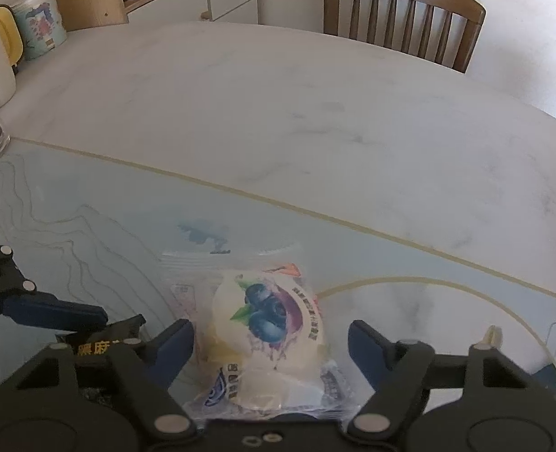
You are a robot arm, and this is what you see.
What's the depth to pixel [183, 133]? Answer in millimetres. 284mm
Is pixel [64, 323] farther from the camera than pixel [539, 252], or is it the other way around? pixel [539, 252]
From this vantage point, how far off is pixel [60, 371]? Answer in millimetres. 66mm
